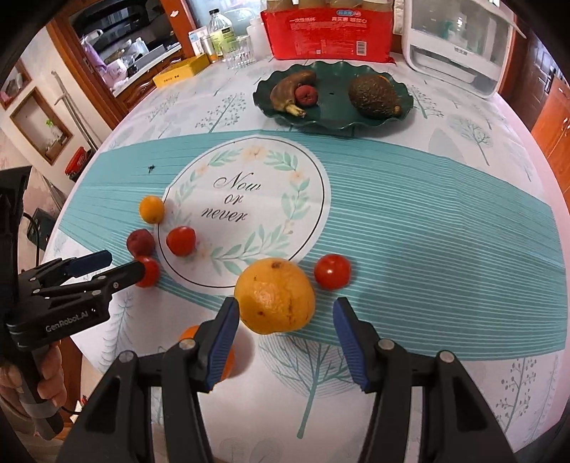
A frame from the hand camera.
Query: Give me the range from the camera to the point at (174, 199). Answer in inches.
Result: 9.3
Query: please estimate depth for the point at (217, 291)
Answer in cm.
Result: 18.1
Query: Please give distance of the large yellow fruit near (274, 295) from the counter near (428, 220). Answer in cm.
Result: 16.0
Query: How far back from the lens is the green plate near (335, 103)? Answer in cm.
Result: 25.7
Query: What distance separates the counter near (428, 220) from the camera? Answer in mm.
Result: 175
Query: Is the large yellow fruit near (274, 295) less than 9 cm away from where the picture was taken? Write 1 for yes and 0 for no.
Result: 0
